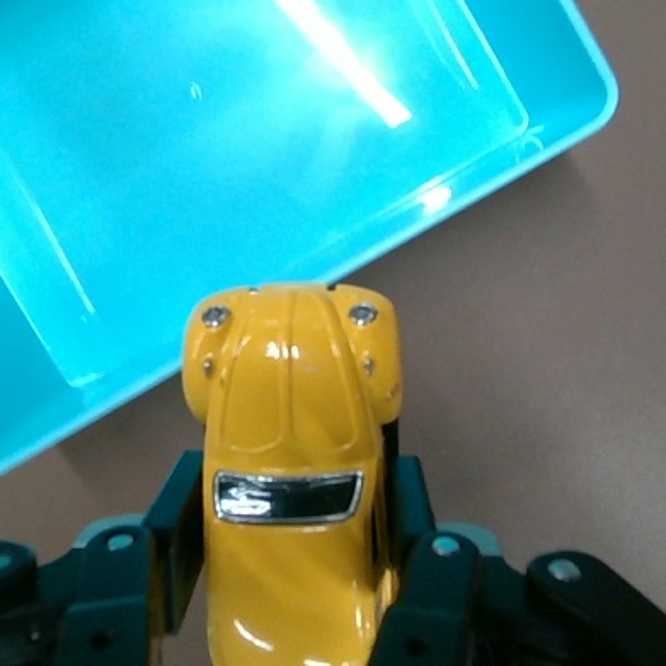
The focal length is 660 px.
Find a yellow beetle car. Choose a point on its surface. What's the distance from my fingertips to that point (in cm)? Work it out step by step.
Where the fingertips would meet: at (299, 514), depth ≈ 16.4 cm
Yellow beetle car: at (292, 367), depth ≈ 13.6 cm
Forward = object depth - fingertip depth = 13.6 - 16.4 = -2.8 cm
Right of the fingertips ≈ 0.0 cm
Down from the fingertips ≈ -4.1 cm
Total distance = √(forward² + right² + down²) = √((-2.8)² + 0.0² + (-4.1)²) = 5.0 cm
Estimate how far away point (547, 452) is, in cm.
37.0
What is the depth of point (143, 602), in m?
0.10
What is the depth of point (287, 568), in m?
0.13
